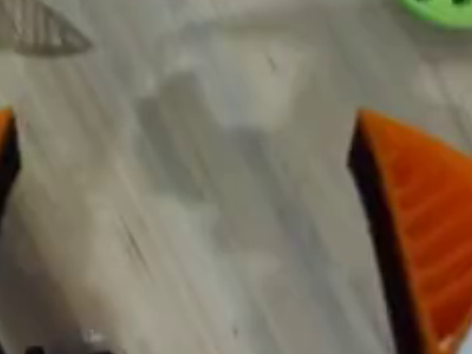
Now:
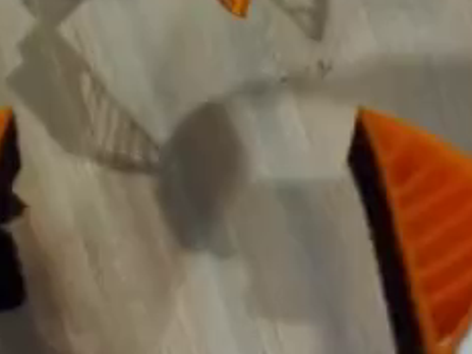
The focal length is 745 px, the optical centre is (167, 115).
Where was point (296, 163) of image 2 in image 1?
[199, 19]
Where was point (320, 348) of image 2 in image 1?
[247, 178]
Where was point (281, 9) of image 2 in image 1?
out of view
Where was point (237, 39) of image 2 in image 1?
out of view
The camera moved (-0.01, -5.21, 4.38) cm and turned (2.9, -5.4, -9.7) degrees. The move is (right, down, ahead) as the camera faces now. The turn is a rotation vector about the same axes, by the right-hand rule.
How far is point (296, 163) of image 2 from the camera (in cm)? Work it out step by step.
Match in image 1: (199, 19)
Lens distortion: small
With the camera's turn undone = (199, 19) rotated by (-2.9, 5.4, 9.7) degrees = (282, 69)
Shift in y = 69 - 163 = -94 px
Pixels from centre = 69 - 115 = -46 px
Depth = (focal length × move down - pixels from centre × move ahead) / shift = (745 × (-5.21) - (-46) × 4.38) / (-94) = (-3881.45 - (-201.48)) / (-94) = -3679.97 / (-94) = 39.1 cm
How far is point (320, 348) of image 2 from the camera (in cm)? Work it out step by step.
Match in image 1: (247, 178)
Lens distortion: small
With the camera's turn undone = (247, 178) rotated by (-2.9, 5.4, 9.7) degrees = (304, 236)
Shift in y = 236 - 348 = -112 px
Pixels from centre = 236 - 115 = 121 px
Depth = (focal length × move down - pixels from centre × move ahead) / shift = (745 × (-5.21) - 121 × 4.38) / (-112) = (-3881.45 - 529.98) / (-112) = -4411.43 / (-112) = 39.4 cm
